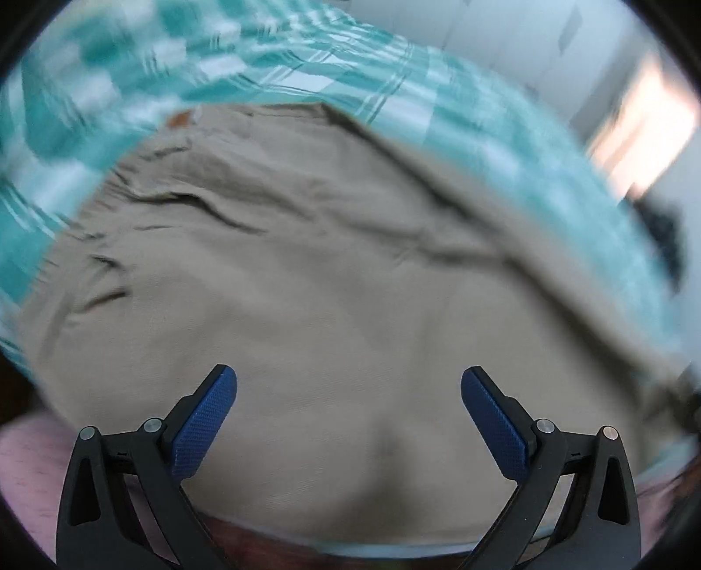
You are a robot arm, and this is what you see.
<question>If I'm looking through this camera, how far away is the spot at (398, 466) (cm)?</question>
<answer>11 cm or so.</answer>
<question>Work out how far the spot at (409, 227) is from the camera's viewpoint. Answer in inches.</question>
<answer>8 in from the camera.</answer>
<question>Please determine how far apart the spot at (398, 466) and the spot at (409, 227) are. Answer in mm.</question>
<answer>They're about 175 mm apart.</answer>
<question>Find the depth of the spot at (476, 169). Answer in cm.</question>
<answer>Close to 33 cm.</answer>
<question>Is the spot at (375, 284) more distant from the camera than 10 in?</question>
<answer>No</answer>
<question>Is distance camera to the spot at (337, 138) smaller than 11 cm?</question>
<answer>No</answer>
